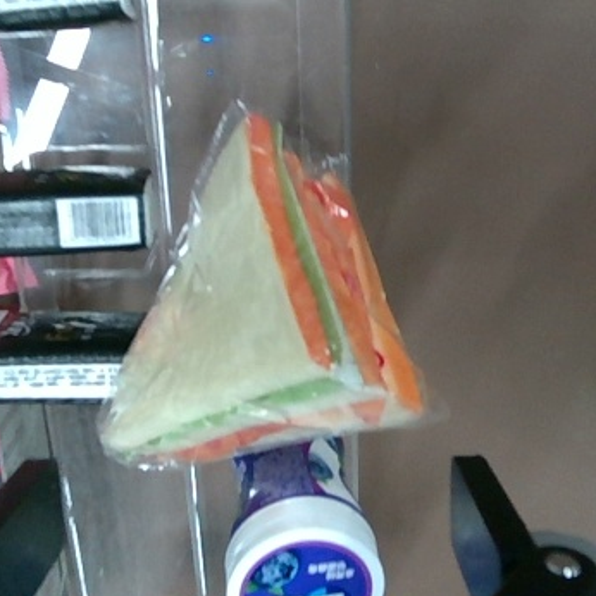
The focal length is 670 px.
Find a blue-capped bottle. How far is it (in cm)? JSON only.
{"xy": [300, 560], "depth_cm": 22.1}
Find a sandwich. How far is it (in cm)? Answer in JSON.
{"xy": [264, 322], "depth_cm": 19.0}
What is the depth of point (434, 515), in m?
0.511
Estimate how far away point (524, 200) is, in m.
0.440
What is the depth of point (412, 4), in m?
0.396
